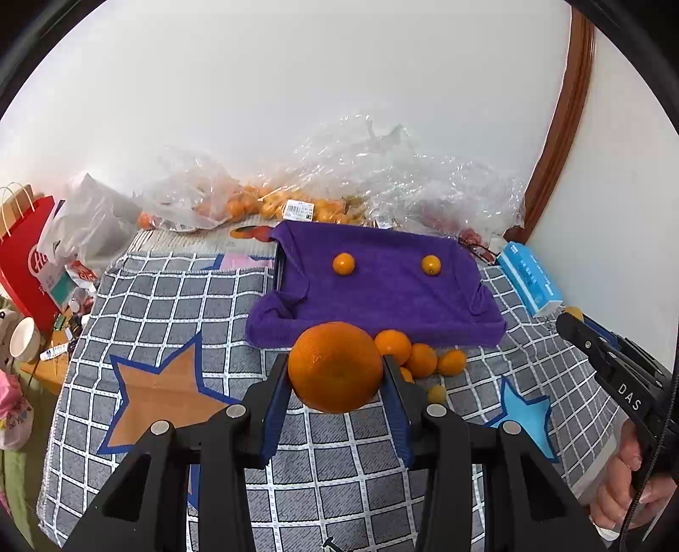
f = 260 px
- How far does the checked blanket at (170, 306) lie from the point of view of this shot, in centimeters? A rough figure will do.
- 30 cm, roughly.
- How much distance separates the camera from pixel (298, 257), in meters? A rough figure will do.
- Somewhere near 0.38 m.
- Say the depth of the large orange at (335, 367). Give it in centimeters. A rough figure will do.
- Close to 9 cm.
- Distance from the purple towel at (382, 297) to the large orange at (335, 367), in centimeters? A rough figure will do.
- I get 28 cm.
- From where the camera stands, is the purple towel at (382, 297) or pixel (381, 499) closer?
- Pixel (381, 499), it seems.
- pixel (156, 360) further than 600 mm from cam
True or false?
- false
